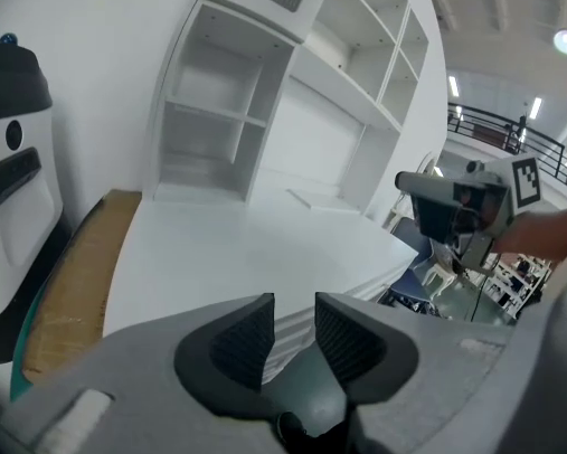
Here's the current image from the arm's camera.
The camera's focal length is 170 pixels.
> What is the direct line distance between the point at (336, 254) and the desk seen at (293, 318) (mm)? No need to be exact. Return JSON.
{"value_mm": 235}
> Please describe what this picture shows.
The picture shows a white desk with empty shelving above it, viewed past a dark two-fingered gripper, with another gripper-like device held out at the right.
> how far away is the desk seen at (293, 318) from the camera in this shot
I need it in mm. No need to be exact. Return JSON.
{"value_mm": 262}
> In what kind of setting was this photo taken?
A bright indoor space
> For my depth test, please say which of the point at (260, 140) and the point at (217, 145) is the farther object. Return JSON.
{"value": "point at (217, 145)"}
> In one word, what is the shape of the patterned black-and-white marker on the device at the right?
Square
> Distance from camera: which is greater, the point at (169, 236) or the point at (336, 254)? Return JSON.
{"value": "point at (336, 254)"}
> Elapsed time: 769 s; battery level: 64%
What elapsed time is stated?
769 s
